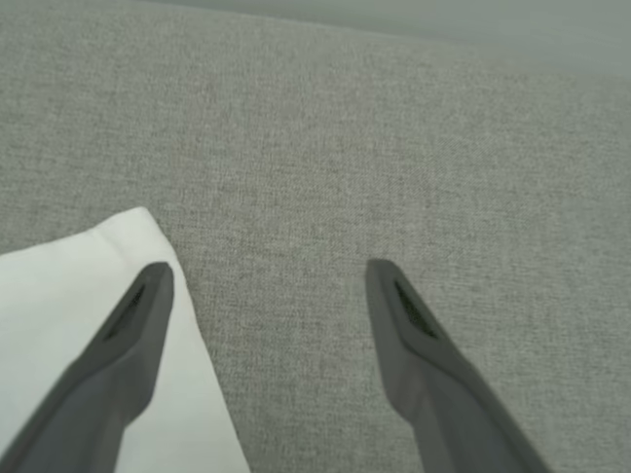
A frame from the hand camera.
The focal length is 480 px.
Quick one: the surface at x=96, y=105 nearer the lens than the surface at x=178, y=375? no
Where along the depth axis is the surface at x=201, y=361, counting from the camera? 0.14 m
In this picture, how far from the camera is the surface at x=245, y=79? 0.20 m
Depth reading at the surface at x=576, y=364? 0.19 m
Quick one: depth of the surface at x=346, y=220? 0.18 m
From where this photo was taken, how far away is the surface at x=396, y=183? 0.19 m
